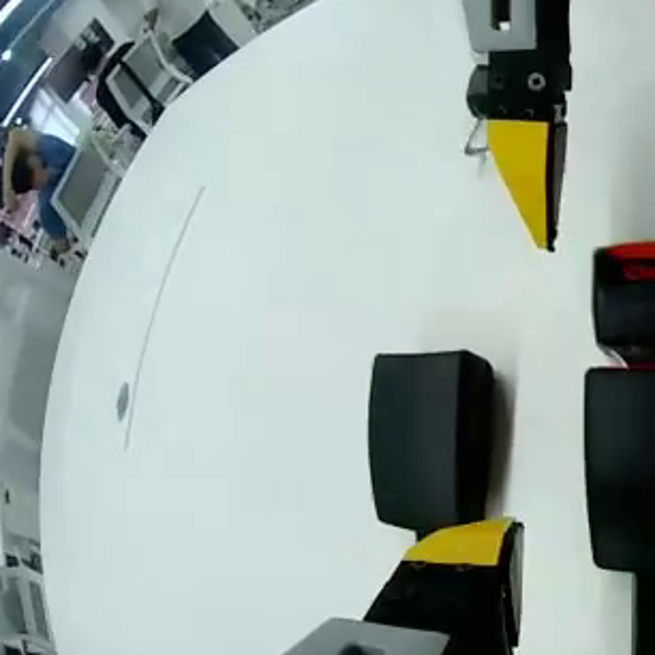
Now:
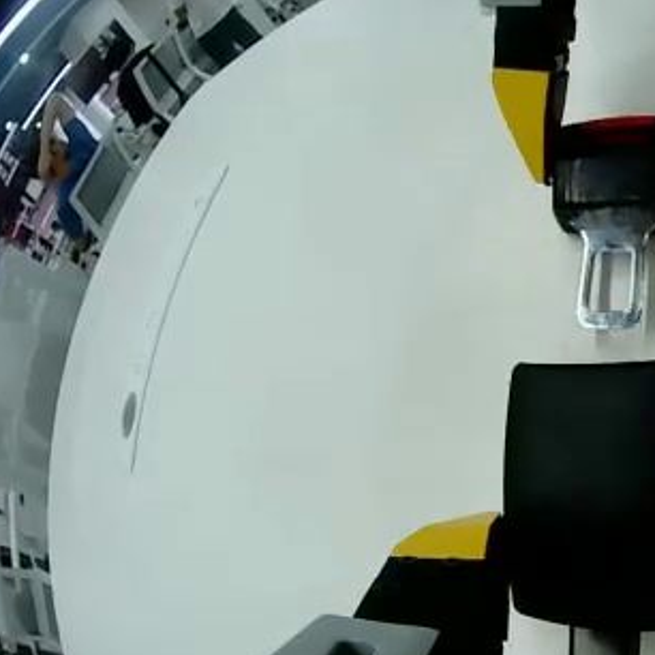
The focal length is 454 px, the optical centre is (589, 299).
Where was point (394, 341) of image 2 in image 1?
[328, 317]
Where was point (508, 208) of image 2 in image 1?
[407, 221]
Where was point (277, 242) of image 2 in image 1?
[249, 245]
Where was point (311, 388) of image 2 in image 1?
[271, 353]
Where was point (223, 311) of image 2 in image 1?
[208, 299]
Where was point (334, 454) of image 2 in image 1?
[285, 399]
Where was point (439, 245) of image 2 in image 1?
[361, 248]
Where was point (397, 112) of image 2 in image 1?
[340, 139]
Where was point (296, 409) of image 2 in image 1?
[261, 369]
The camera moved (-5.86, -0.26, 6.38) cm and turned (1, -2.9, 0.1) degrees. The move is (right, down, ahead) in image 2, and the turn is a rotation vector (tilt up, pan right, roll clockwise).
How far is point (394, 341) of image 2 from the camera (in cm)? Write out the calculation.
Match in image 1: (328, 317)
Lens distortion: too large to triangulate
Depth ≈ 17.3 cm
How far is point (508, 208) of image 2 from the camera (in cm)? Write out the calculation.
Match in image 1: (407, 221)
Lens distortion: too large to triangulate
Depth ≈ 18.9 cm
